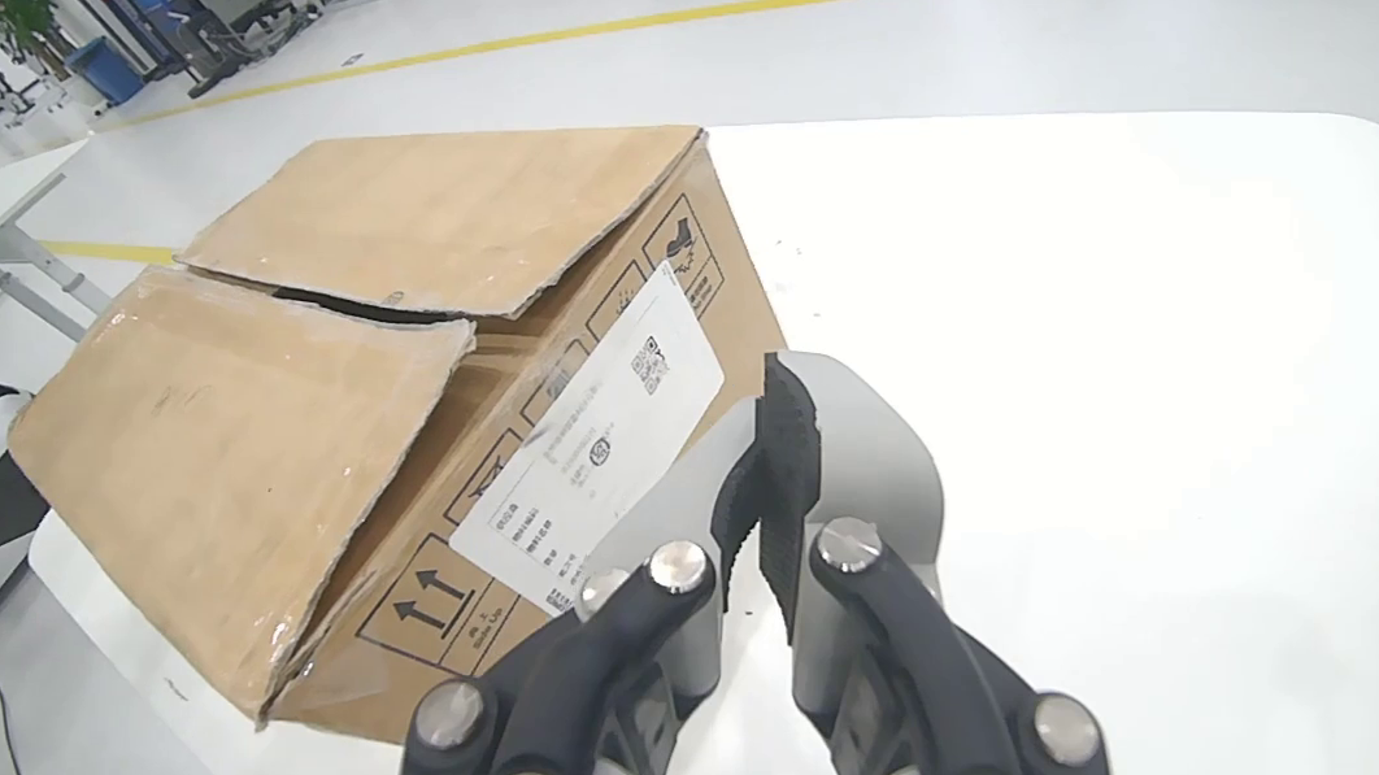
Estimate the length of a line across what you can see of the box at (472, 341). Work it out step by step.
Real size ≈ 24.5 cm
Endpoints: (143, 611), (707, 150)
Size in the image = √((707 − 143)² + (611 − 150)²) = 728 px
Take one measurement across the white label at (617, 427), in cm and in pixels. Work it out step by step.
Real size ≈ 12.5 cm
Endpoints: (502, 581), (698, 321)
Size in the image = √((698 − 502)² + (581 − 321)²) = 326 px
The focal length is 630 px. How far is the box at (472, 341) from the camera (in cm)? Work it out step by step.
Distance from the camera = focal length × real size ÷ size in the image = 630 × 24.5 ÷ 728 = 21.2 cm
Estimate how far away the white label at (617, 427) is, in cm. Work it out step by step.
Distance from the camera = focal length × real size ÷ size in the image = 630 × 12.5 ÷ 326 = 24.2 cm
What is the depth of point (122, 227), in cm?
283.6
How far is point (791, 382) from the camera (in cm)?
11.3
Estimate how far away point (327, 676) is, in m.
0.166
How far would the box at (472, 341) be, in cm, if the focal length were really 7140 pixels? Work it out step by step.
Distance from the camera = focal length × real size ÷ size in the image = 7140 × 24.5 ÷ 728 = 240.3 cm
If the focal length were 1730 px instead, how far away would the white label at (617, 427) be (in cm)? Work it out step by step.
Distance from the camera = focal length × real size ÷ size in the image = 1730 × 12.5 ÷ 326 = 66.3 cm
